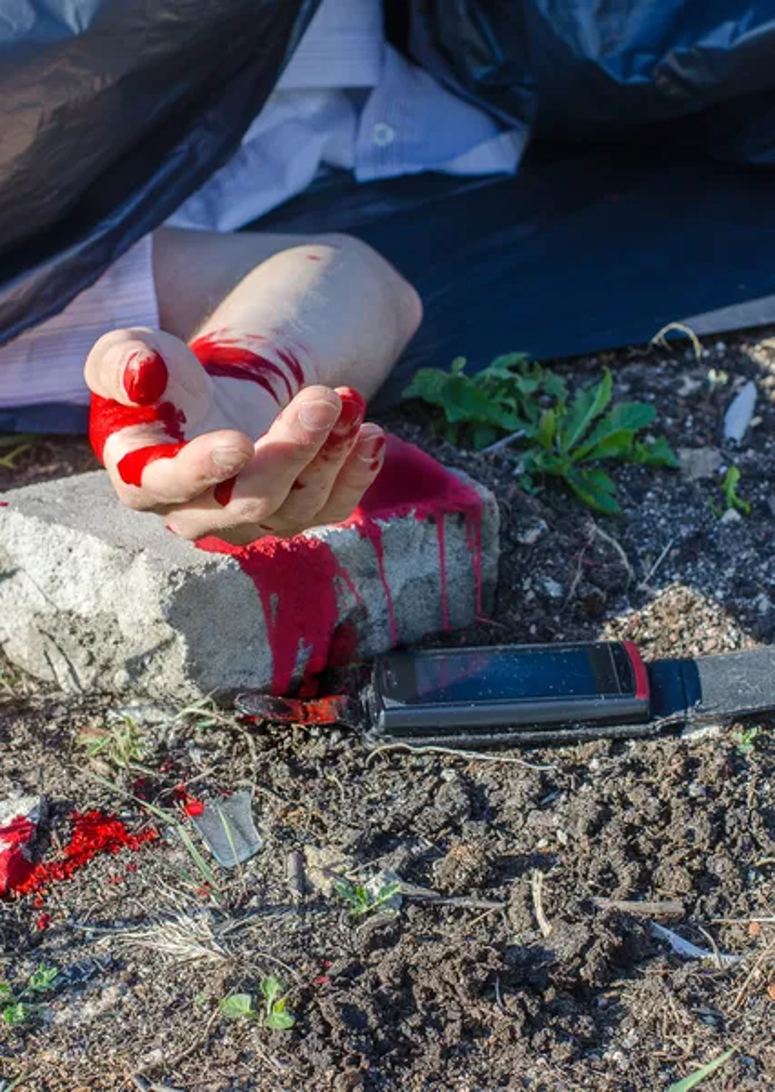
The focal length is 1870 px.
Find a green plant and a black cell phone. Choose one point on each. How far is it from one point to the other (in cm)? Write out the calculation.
Green plant: pixel (543, 423), depth: about 83.2 cm
Black cell phone: pixel (506, 692), depth: about 71.5 cm
Offset in the image plane: about 11.3 cm
Depth offset = 83.2 - 71.5 = 11.7 cm
Straight-line distance = sqrt(offset in the image plane^2 + depth offset^2) = sqrt(11.3^2 + 11.7^2) = 16.3 cm
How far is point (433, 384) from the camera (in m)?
0.852
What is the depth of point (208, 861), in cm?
66.3
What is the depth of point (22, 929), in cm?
64.1
